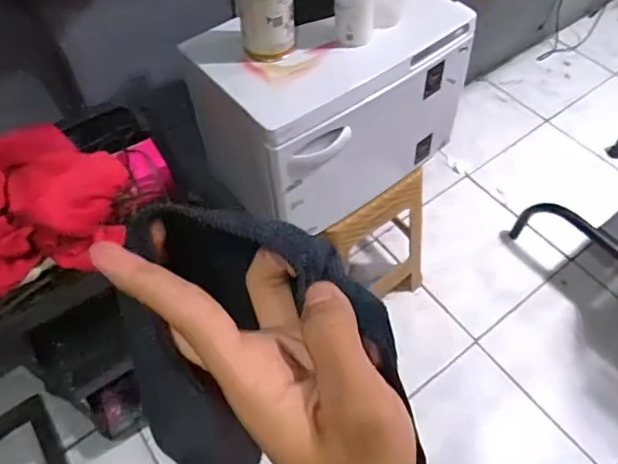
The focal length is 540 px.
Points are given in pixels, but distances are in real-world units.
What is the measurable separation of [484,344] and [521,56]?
1.19 metres

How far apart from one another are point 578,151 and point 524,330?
702mm

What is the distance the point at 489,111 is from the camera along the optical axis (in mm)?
1911

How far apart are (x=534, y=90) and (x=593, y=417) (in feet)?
3.79

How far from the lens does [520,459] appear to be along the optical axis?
1221 millimetres

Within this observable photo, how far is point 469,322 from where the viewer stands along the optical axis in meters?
1.45

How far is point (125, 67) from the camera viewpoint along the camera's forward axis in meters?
0.91

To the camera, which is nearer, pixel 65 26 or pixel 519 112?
pixel 65 26

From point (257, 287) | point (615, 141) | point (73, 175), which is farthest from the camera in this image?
point (615, 141)

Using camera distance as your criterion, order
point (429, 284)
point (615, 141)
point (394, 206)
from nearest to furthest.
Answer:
point (394, 206), point (429, 284), point (615, 141)

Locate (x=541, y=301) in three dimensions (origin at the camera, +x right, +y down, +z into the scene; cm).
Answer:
(60.9, 18.2, 142.2)

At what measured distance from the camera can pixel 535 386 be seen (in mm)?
1350

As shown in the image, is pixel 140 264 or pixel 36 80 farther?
pixel 36 80

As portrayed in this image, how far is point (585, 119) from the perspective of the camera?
180.8cm

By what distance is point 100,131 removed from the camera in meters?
0.95

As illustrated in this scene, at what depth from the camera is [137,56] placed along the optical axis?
903 mm

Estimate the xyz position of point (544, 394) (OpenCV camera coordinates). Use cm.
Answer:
(57.4, 39.6, 134.1)

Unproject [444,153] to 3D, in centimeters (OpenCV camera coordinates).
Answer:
(43.1, -25.1, 170.4)

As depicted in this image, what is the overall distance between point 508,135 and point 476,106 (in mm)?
154

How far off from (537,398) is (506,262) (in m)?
0.37

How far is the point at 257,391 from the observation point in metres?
0.20

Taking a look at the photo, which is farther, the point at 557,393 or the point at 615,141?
the point at 615,141

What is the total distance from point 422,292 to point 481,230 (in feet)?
0.90
